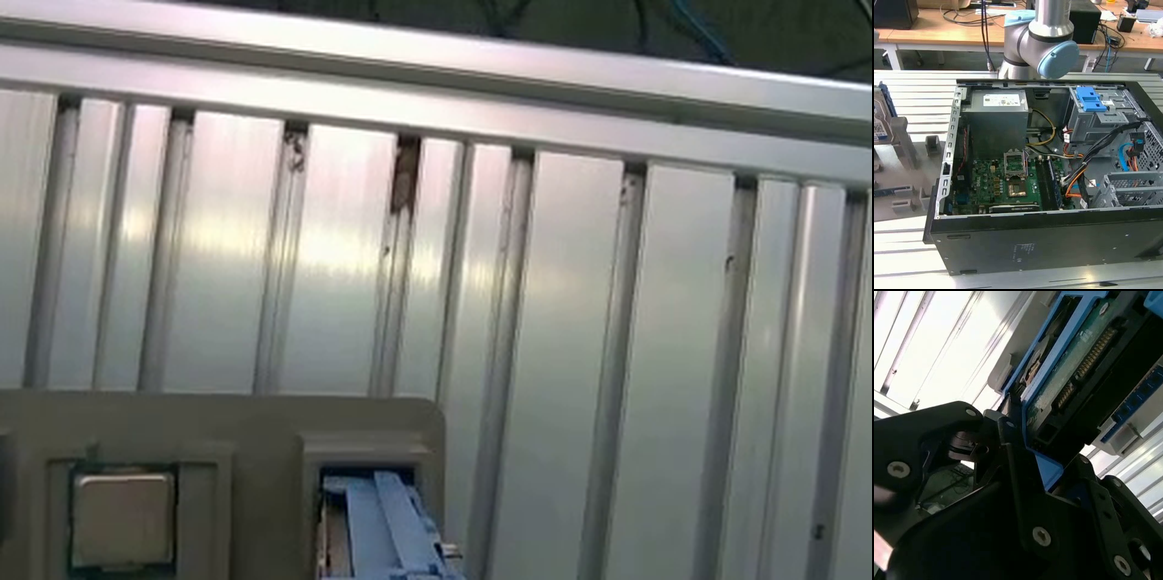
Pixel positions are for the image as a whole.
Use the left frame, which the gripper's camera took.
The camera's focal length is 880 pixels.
### How about the small square chip at (123, 516), does it exceed 0.6 inches across? Answer yes or no.
yes

### How far away from the viewer does the small square chip at (123, 516) sit?
roughly 11.2 inches

### how far away is the holder at (254, 439) from the camera in this shot
roughly 11.5 inches

